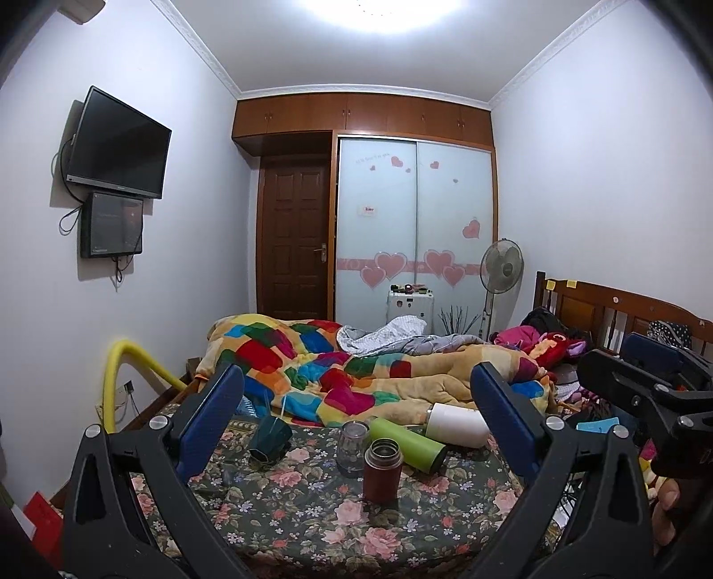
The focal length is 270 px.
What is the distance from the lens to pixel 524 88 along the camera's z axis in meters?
1.495

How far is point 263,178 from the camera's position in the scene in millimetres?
2884

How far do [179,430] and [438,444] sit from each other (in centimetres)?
48.2

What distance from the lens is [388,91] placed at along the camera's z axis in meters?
2.110

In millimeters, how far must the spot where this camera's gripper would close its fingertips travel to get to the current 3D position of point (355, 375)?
931

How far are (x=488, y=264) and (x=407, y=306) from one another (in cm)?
70.9

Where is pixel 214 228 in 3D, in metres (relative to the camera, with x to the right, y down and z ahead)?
(-1.249, -0.507, 2.120)

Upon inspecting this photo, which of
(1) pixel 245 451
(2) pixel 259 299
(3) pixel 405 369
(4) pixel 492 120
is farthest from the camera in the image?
(2) pixel 259 299

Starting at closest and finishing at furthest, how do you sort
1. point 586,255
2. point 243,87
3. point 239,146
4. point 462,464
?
point 462,464 → point 586,255 → point 243,87 → point 239,146

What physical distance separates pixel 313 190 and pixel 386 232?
108.8cm

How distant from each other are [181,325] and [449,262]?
7.434 feet

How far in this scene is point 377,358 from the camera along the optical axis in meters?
1.063

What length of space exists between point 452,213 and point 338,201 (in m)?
1.039

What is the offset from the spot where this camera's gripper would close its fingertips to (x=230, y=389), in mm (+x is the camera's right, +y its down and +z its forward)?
(-54, 9, -29)

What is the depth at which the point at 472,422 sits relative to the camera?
1.528 ft

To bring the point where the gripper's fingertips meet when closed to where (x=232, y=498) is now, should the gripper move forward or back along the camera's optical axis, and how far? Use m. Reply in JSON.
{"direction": "forward", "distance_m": 0.204}

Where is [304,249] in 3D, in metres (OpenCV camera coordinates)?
(-0.586, -0.417, 2.981)

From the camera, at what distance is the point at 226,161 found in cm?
218.1

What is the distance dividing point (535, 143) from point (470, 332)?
1764mm

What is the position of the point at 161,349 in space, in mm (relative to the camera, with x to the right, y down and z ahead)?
(-1238, 396, 1379)

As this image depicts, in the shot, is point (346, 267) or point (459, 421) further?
point (346, 267)

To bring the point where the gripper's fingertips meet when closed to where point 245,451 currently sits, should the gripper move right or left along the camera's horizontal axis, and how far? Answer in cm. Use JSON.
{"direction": "left", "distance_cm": 24.3}

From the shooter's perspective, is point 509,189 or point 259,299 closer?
point 509,189

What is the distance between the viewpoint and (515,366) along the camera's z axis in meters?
0.846

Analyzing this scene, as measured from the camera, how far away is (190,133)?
148.8 centimetres

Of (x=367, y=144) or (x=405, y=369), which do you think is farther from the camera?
(x=367, y=144)

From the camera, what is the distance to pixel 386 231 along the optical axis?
2.379 m
